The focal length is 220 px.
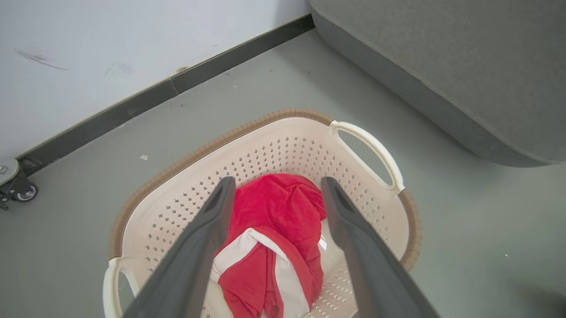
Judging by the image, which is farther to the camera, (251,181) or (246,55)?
(246,55)

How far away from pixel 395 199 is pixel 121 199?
17.36 inches

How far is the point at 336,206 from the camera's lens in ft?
0.27

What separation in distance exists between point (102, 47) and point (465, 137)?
2.077ft

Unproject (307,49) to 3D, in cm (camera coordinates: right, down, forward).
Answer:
(7.1, -29.5, 61.3)

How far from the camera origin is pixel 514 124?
28.3 centimetres

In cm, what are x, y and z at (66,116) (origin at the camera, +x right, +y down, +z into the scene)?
(-41.3, -7.2, 40.2)

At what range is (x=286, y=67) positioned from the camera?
1.882 ft

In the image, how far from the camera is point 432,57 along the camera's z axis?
1.063 feet

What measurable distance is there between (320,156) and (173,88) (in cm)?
39.4

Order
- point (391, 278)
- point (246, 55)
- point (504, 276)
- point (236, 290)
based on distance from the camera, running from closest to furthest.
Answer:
1. point (391, 278)
2. point (236, 290)
3. point (504, 276)
4. point (246, 55)

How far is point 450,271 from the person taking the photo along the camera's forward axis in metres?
0.35

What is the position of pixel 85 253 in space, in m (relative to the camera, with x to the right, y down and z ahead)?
(-0.322, 0.163, 0.344)

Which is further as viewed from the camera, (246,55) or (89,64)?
(246,55)

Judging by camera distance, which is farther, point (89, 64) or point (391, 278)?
point (89, 64)

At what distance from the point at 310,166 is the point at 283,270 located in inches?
5.91

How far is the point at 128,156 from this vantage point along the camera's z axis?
435 mm

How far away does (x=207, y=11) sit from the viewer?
0.43m

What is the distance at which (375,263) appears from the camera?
6.0cm

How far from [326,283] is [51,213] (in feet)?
1.60

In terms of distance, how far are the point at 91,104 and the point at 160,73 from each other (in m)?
0.14

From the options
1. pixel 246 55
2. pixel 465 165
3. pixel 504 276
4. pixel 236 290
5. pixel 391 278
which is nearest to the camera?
pixel 391 278

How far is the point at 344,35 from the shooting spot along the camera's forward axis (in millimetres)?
434
